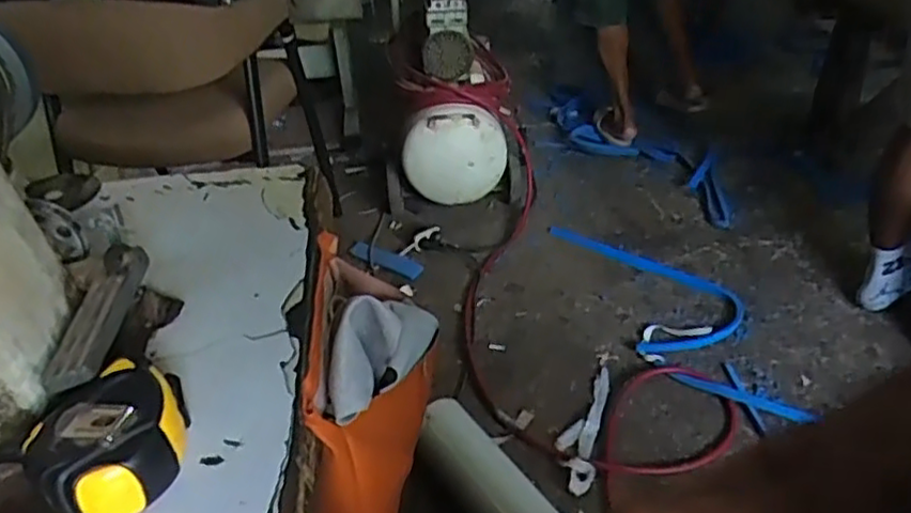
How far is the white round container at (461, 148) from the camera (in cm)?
183.4
